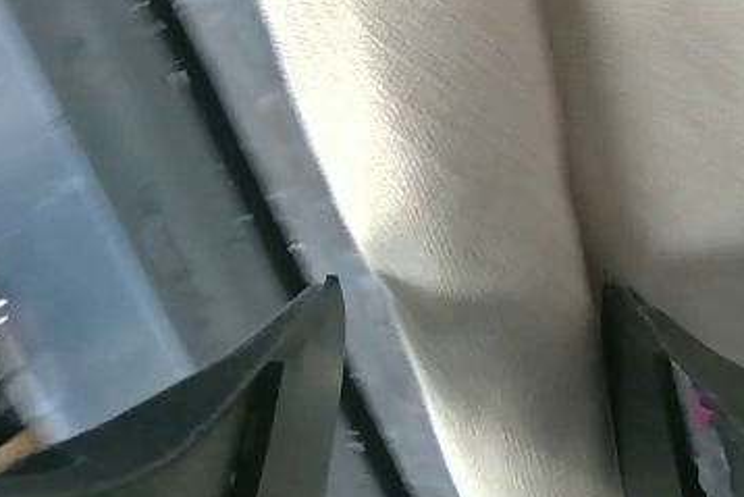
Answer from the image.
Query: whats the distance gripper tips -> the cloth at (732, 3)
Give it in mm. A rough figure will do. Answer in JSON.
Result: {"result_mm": 69}
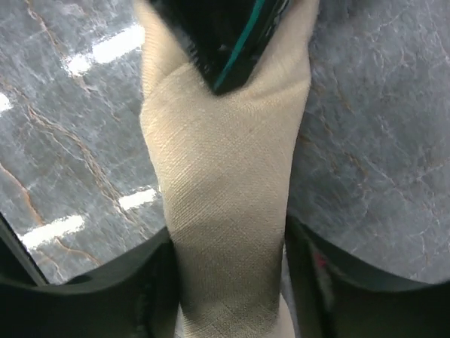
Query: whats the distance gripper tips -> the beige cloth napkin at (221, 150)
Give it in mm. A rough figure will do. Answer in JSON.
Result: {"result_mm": 52}
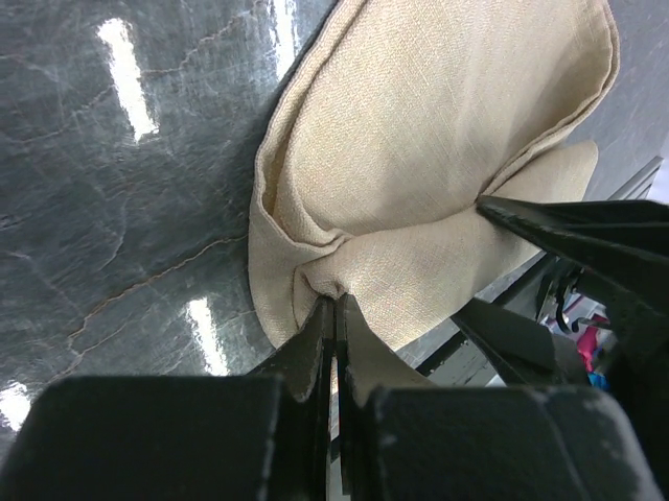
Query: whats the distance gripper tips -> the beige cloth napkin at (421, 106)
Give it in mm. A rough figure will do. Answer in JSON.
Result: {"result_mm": 85}
